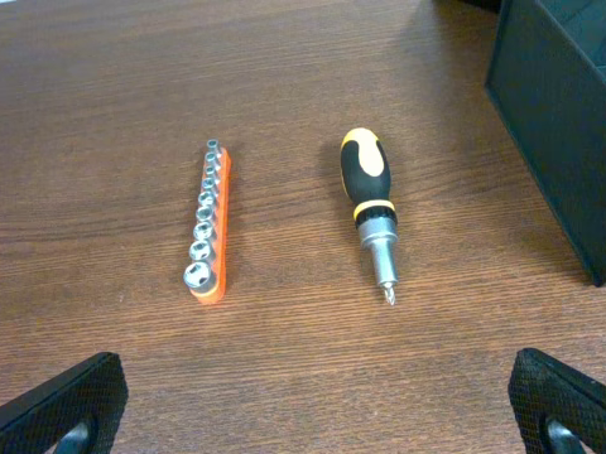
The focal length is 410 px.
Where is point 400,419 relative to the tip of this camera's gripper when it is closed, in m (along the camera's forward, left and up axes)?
(0.096, -0.043, -0.057)

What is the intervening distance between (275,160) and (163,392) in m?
0.169

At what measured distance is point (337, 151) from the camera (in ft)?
0.978

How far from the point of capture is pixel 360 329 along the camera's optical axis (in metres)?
0.220

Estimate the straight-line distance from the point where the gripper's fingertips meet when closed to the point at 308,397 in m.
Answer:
0.120

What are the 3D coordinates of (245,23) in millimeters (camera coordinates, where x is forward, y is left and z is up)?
(425, 59, 211)

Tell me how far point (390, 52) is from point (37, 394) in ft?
1.189

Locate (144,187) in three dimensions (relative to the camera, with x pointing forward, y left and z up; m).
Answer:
(0.307, 0.117, 0.029)

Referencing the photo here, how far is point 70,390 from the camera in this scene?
0.077m

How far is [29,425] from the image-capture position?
2.63 inches

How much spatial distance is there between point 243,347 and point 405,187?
144 mm

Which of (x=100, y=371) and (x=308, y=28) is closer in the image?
(x=100, y=371)

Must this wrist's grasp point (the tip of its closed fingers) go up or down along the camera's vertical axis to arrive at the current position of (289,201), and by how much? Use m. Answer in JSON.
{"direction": "up", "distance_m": 0.051}

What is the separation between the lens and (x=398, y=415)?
19.3 cm

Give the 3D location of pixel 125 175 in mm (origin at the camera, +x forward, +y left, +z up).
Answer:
(318, 135, 39)

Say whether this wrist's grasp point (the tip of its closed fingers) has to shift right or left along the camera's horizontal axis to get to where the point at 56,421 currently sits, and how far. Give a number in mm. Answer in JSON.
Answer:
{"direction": "left", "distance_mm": 46}

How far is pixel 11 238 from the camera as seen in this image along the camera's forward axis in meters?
0.298

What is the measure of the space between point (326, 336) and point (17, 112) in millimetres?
366

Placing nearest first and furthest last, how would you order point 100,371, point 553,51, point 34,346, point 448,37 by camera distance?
point 100,371
point 553,51
point 34,346
point 448,37

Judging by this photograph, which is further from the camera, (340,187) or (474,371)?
(340,187)

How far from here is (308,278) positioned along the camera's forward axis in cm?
24.2

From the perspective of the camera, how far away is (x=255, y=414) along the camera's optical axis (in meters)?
0.204

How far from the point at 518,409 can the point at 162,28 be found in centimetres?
47.9

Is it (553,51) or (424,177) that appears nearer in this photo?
(553,51)

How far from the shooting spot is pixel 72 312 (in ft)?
0.836

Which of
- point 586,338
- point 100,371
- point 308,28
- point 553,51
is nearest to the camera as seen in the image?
point 100,371

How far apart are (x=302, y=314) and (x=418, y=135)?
0.518ft
